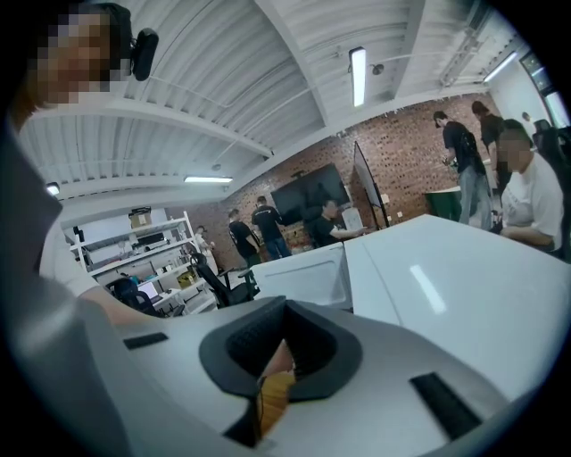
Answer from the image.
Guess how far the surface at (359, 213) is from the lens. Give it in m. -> 2.675 m or so.
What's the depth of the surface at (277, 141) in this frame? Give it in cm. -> That's 294.8 cm.
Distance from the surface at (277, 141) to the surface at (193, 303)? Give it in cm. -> I get 426.4 cm.
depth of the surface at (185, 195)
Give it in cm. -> Looks like 288.9 cm.
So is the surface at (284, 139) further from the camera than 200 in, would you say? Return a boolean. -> false
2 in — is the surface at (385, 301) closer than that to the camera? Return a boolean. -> false
